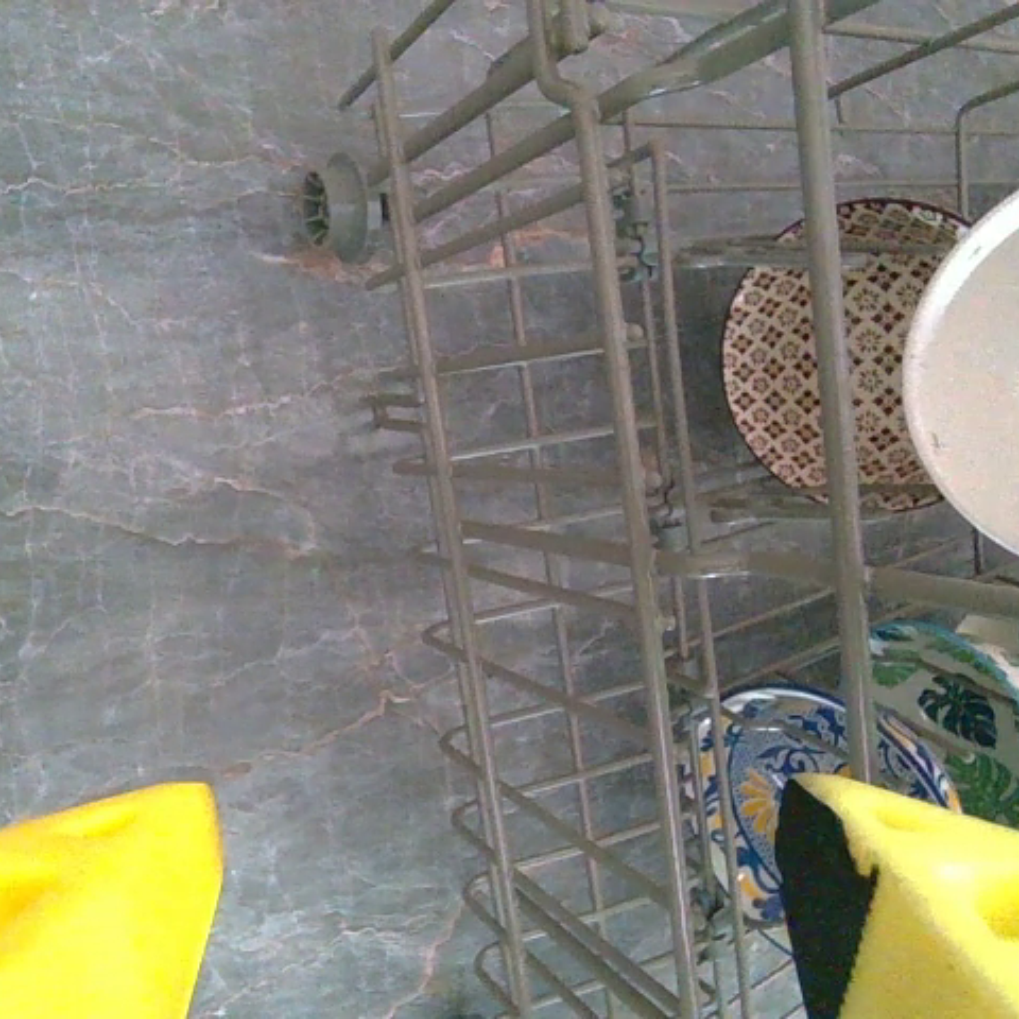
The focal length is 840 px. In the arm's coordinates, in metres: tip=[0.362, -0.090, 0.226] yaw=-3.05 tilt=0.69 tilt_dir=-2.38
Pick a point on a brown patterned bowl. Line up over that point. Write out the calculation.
Brown patterned bowl: at (771, 334)
Spot straight below the gripper: (149, 597)
Gap right in the picture: about 0.247 m
Gap up in the picture: about 0.097 m
Picture right, in the arm's axes = (cos(yaw), sin(yaw)) = (cos(-3.05), sin(-3.05)) = (-0.996, -0.091)
Picture up, in the arm's axes = (-sin(yaw), cos(yaw)) = (0.091, -0.996)
Move = gap right * picture right + gap up * picture up = 0.247 * (-0.996, -0.091) + 0.097 * (0.091, -0.996) = (-0.237, -0.119) m
New position = tip + move = (0.362, -0.090) + (-0.237, -0.119) = (0.125, -0.209) m
Distance to move = sqrt((-0.237)^2 + (-0.119)^2) = 0.265 m
Lined up already (within 0.02 m)? 0.265 >= 0.02, so no
